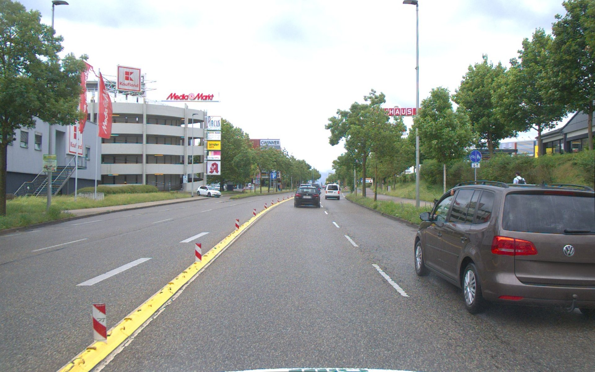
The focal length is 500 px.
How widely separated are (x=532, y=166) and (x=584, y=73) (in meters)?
6.10

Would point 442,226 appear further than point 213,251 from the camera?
No

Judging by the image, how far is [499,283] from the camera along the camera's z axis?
5.56m

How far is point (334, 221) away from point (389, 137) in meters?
19.5

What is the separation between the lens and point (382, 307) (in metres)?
6.46

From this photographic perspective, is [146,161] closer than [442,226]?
No

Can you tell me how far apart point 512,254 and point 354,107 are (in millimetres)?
42954

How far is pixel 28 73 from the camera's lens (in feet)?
67.1

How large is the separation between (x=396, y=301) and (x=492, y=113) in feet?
143

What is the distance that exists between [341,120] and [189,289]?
4292 cm

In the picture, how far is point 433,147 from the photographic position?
20535mm

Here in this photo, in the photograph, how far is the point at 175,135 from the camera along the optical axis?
79158 millimetres

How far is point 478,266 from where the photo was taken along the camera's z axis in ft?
20.3

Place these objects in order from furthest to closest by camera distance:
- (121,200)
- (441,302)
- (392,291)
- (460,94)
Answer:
1. (460,94)
2. (121,200)
3. (392,291)
4. (441,302)

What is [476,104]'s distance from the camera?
154 feet

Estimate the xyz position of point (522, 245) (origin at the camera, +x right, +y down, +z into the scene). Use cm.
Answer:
(231, 63, 526)

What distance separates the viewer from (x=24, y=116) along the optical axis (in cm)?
2158

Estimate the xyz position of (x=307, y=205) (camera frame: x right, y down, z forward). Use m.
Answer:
(0.39, 1.50, 35.15)

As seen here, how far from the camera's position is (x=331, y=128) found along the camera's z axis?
49376mm

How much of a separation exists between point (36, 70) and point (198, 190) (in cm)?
5347

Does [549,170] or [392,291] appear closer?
[392,291]

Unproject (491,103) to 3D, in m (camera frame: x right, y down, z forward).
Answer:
(17.80, -7.13, 47.22)

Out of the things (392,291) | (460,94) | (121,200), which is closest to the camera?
(392,291)
